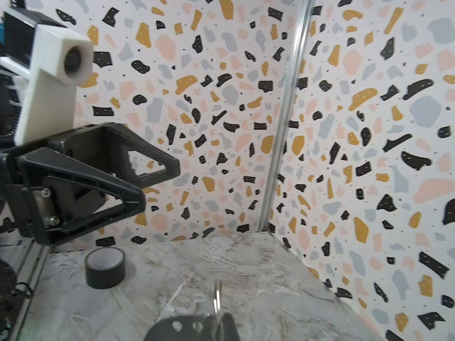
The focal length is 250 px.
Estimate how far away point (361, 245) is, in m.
0.632
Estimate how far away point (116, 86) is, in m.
0.677
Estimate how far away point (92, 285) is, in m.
0.575
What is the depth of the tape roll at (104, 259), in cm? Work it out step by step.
Physical span ≈ 9.7 cm
Edges: (104, 247), (106, 288)
Span in pixels = √((106 − 104)² + (288 − 247)²) = 41 px
Distance = focal length × physical span ÷ span in pixels = 250 × 9.7 ÷ 41 = 59.1 cm
